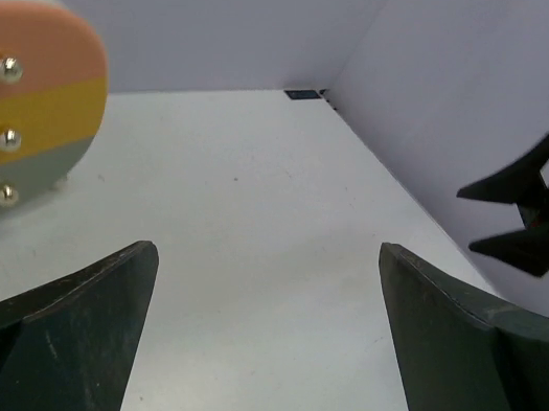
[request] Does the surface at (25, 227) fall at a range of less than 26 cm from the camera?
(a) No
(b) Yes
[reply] (a)
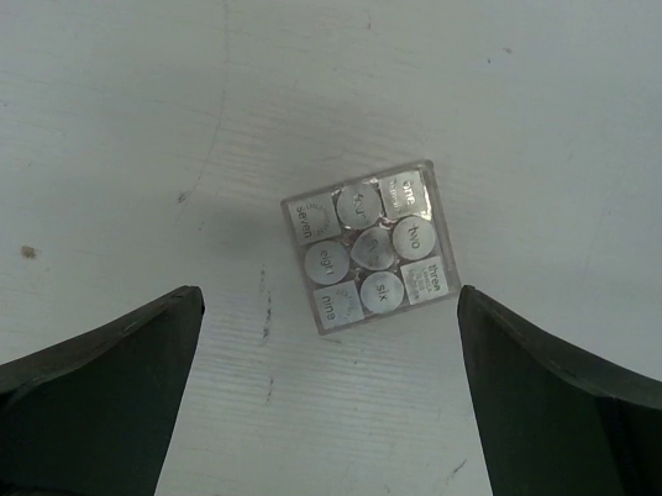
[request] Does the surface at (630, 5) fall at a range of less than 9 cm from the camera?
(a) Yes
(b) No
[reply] (b)
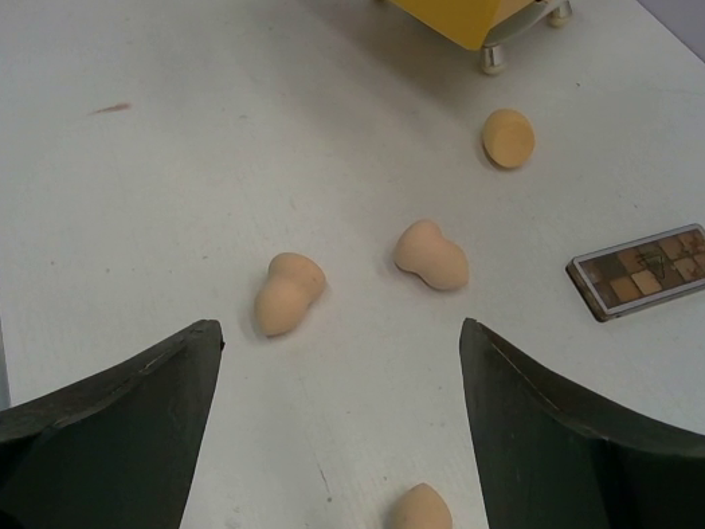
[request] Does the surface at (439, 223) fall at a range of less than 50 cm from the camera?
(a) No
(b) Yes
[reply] (b)
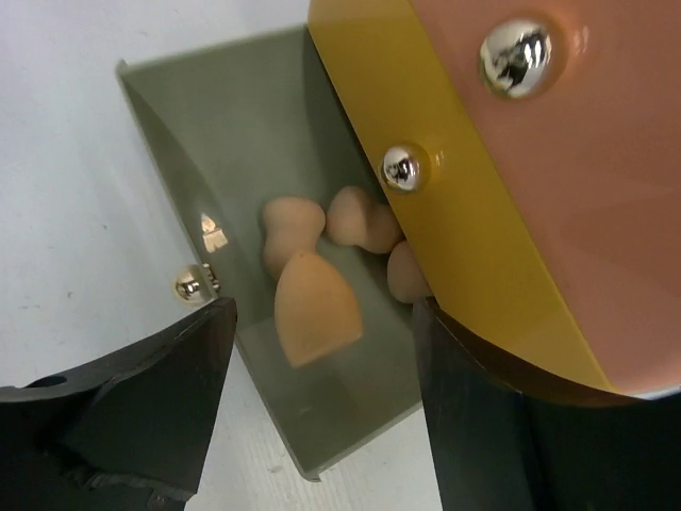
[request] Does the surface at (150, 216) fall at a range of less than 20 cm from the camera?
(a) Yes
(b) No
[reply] (b)
